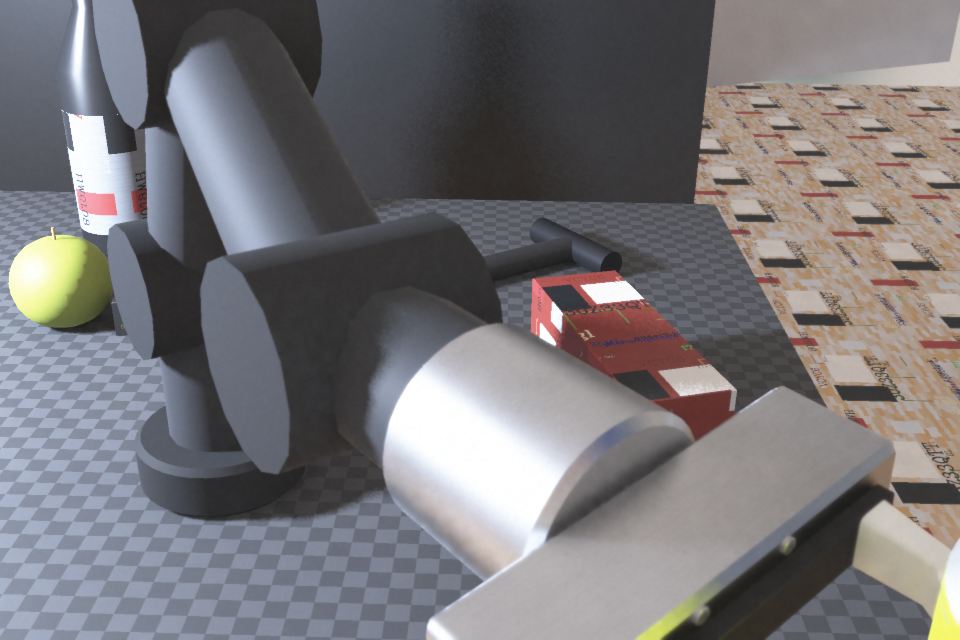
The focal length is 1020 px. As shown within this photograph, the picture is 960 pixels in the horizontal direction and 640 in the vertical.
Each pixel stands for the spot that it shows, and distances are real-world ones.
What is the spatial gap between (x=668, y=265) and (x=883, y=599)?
478 millimetres

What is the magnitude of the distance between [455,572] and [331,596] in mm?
70

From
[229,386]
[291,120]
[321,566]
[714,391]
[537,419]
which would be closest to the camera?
[537,419]

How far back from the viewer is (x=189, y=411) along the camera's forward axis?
610 mm

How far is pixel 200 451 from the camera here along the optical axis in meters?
0.622

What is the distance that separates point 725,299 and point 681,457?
0.653 metres

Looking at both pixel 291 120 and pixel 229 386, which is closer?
pixel 229 386

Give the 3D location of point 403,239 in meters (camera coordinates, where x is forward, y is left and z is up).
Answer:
(0.370, 0.028, 0.029)

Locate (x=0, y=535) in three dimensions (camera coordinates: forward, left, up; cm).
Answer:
(60.2, 28.2, -12.7)

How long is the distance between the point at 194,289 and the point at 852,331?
2340mm

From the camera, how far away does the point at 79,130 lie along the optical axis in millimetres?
895

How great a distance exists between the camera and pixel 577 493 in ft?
0.883

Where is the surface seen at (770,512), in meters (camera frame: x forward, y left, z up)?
(0.268, -0.076, -0.050)

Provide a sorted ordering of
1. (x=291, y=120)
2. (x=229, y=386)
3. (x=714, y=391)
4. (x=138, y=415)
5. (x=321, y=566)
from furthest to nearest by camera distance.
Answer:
(x=138, y=415)
(x=714, y=391)
(x=321, y=566)
(x=291, y=120)
(x=229, y=386)

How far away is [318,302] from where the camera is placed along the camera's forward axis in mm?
340

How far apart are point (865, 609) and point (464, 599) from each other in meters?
0.380

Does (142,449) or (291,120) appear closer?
(291,120)

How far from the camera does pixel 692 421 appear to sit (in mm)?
626

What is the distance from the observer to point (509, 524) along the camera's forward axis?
0.273 meters

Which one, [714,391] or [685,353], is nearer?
[714,391]

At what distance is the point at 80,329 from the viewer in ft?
2.787

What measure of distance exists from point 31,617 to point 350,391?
1.026 ft

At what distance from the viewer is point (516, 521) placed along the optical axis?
271 mm
